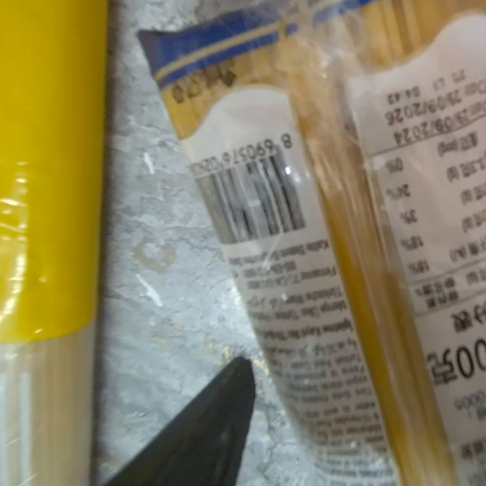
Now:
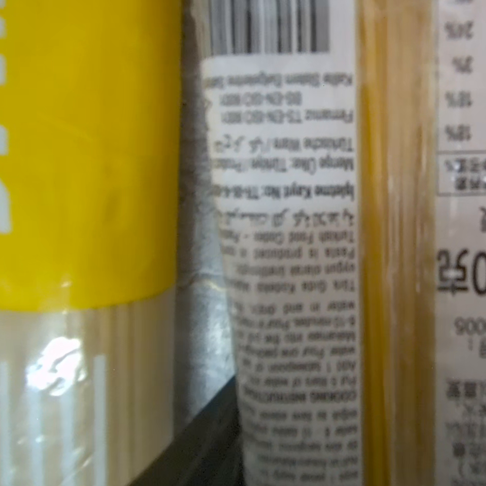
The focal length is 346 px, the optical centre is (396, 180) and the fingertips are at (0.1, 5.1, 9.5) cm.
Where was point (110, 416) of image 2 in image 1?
[33, 411]
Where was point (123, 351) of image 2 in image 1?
[44, 371]
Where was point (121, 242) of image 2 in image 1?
[44, 296]
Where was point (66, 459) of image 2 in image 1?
[1, 435]
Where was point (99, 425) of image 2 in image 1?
[24, 417]
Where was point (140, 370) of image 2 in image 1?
[58, 382]
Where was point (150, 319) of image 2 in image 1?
[65, 350]
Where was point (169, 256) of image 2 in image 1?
[86, 304]
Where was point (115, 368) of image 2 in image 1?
[37, 381]
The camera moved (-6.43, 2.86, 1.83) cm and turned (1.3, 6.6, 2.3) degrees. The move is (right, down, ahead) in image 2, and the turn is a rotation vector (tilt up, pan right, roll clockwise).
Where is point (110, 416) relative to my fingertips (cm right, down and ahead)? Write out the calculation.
Same point in image 1: (33, 411)
Lens distortion: small
With the camera's turn undone = (33, 411) rotated by (-1.3, -6.6, -2.3) degrees = (-59, 475)
Parallax in x = -59 − 110 = -169 px
Pixels from centre = -59 − 396 = -455 px
Depth = (focal length × move right − pixels from centre × move ahead) / parallax = (346 × (-6.43) − (-455) × 1.83) / (-169) = (-2224.78 − (-832.65)) / (-169) = -1392.13 / (-169) = 8.2 cm
Right of the camera ≈ -6.8 cm
Down from the camera ≈ 5.3 cm
Offset = (right, down, depth) − fingertips = (-6.8, 5.3, 8.2) − (0.1, 5.1, 9.5) = (-6.9, 0.2, -1.3) cm
If I closed now, would that point be between the fingertips? no
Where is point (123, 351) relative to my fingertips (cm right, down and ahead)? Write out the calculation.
Same point in image 1: (44, 371)
Lens distortion: small
With the camera's turn undone = (44, 371) rotated by (-1.3, -6.6, -2.3) degrees = (-45, 426)
Parallax in x = -45 − 123 = -168 px
Pixels from centre = -45 − 396 = -441 px
Depth = (focal length × move right − pixels from centre × move ahead) / parallax = (346 × (-6.43) − (-441) × 1.83) / (-168) = (-2224.78 − (-807.03)) / (-168) = -1417.75 / (-168) = 8.4 cm
Right of the camera ≈ -6.6 cm
Down from the camera ≈ 3.9 cm
Offset = (right, down, depth) − fingertips = (-6.6, 3.9, 8.4) − (0.1, 5.1, 9.5) = (-6.7, -1.2, -1.1) cm
If I closed now, would that point be between the fingertips? no
